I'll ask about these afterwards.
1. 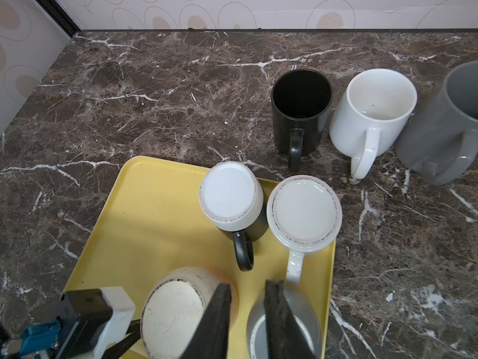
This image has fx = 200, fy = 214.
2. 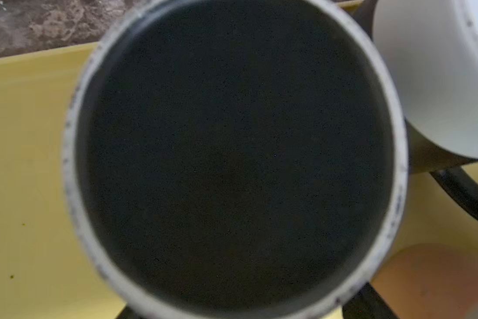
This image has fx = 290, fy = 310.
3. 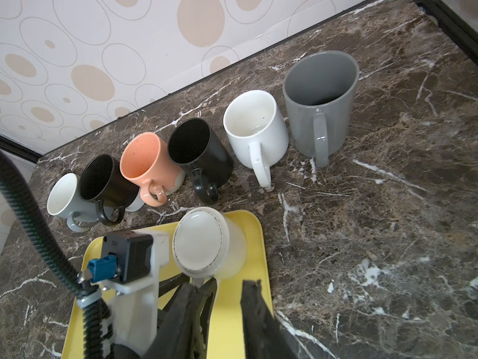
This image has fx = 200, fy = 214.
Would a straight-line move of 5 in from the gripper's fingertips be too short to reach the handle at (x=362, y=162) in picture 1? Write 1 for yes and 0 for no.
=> 1
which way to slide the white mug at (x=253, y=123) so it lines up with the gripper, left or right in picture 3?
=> Left.
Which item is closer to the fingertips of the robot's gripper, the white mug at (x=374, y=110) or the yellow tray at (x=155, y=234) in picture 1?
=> The yellow tray.
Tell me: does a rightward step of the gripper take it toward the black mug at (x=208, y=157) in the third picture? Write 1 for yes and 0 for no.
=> 0
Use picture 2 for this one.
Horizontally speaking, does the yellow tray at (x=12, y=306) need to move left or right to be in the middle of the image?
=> Right.
